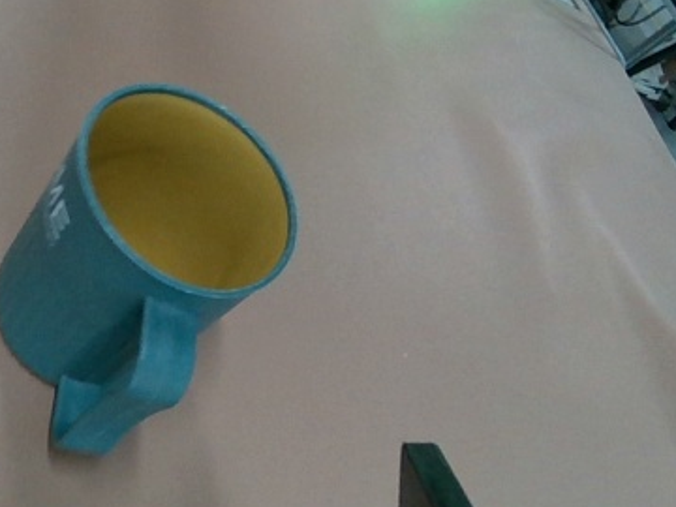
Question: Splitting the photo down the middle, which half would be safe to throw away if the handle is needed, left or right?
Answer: right

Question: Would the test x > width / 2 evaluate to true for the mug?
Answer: no

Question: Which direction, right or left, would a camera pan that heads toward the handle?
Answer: left

